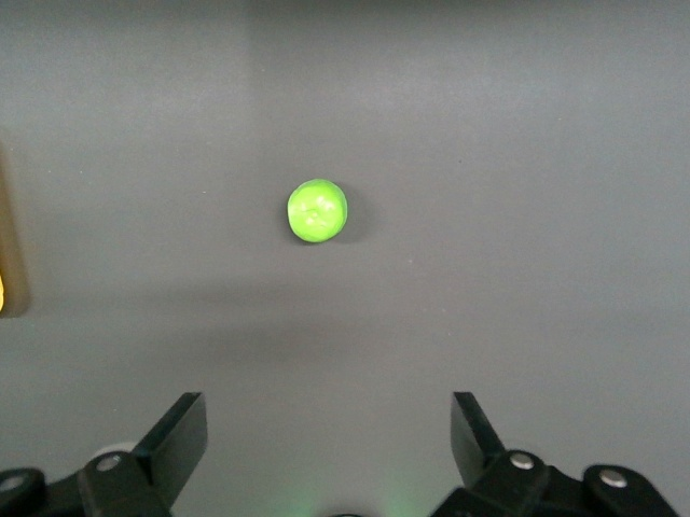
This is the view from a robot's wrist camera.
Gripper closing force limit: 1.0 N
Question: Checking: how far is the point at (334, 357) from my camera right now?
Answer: roughly 61.5 centimeters

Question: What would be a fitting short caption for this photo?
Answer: Round object in front of an open gripper

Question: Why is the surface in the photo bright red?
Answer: The surface isn't bright red; it is grey.

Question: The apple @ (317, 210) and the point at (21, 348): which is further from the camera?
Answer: the point at (21, 348)

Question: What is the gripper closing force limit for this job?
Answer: 1.0 N

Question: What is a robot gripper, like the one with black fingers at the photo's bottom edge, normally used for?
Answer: It is normally used for grasping, holding and moving objects.

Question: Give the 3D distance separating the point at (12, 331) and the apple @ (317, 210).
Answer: roughly 50.4 centimeters

